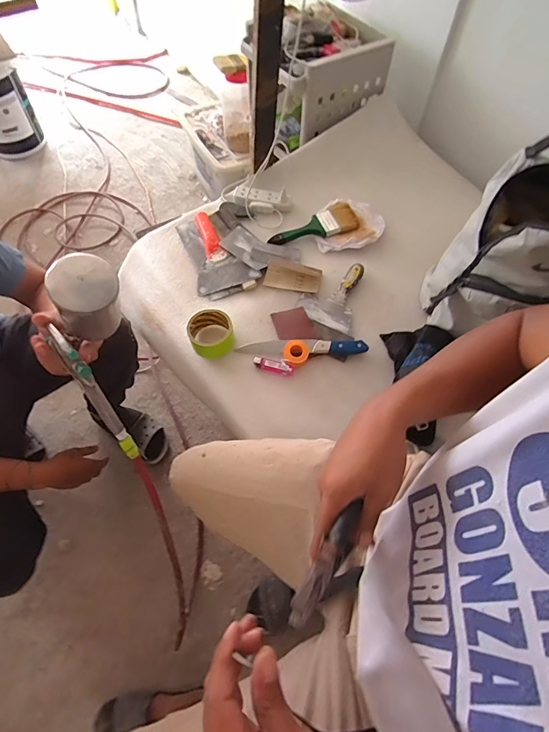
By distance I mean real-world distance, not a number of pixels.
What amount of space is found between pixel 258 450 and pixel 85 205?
1.62 m

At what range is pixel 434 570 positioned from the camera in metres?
0.35

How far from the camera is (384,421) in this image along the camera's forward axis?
37.3cm

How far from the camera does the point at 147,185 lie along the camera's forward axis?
1.81 m

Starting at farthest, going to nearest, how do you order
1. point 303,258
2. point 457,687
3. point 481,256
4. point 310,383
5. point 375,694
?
1. point 303,258
2. point 310,383
3. point 481,256
4. point 375,694
5. point 457,687

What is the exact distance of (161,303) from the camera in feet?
2.82

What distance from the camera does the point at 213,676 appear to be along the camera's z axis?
0.864ft

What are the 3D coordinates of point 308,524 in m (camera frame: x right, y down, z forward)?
(0.046, 0.213, 0.524)

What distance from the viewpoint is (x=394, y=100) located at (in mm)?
1162

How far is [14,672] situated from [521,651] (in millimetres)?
1131

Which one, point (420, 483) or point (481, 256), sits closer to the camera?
point (420, 483)

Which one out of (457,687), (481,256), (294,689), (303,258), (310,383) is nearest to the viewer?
(457,687)

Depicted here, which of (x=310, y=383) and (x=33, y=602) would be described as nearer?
(x=310, y=383)

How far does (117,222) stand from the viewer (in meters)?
1.68

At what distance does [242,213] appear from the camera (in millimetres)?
959

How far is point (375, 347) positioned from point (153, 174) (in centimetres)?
158.3

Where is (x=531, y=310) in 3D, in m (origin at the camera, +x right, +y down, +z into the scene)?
(0.282, -0.061, 0.429)

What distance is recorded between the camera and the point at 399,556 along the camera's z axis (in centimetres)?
39.3

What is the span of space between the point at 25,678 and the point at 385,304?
1.19 m

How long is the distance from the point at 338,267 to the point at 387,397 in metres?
0.56

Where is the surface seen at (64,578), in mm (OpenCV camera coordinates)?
(-534, 540, 994)

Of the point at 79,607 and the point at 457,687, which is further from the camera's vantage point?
the point at 79,607

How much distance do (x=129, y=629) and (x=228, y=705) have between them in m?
0.86
